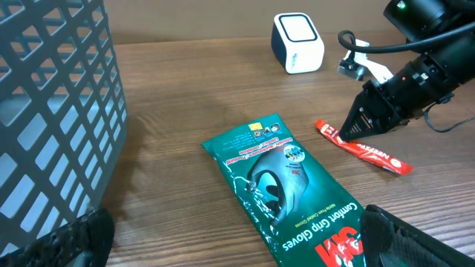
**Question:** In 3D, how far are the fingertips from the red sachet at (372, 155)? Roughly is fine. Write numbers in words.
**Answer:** thirty-three centimetres

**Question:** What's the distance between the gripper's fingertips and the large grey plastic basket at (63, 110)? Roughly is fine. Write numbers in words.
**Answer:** eighteen centimetres

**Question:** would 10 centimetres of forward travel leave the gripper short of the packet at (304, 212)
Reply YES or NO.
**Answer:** YES

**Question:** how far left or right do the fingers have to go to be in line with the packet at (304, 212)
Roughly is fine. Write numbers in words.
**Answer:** right by eight centimetres

